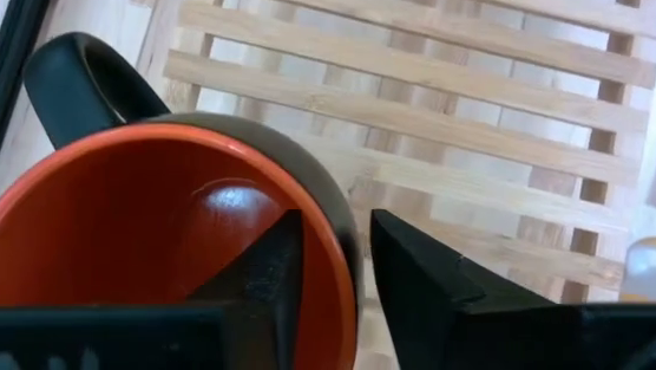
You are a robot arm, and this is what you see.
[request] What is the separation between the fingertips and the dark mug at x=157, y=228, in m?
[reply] Approx. 0.075 metres
